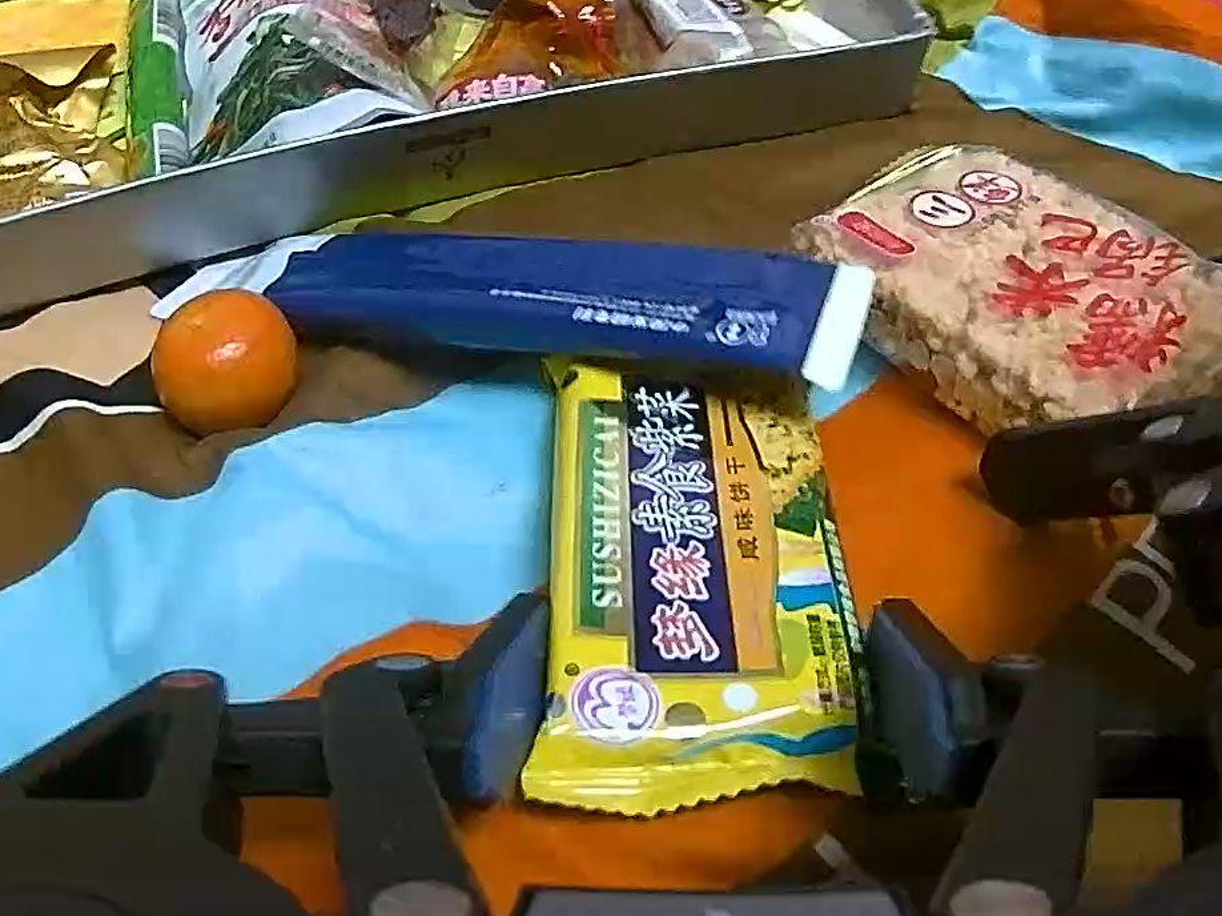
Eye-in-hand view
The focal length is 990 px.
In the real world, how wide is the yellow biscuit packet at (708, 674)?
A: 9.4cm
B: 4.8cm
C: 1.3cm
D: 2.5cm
B: 4.8cm
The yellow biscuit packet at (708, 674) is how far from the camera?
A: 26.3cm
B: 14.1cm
B: 14.1cm
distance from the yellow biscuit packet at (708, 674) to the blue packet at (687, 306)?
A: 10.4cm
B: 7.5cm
B: 7.5cm
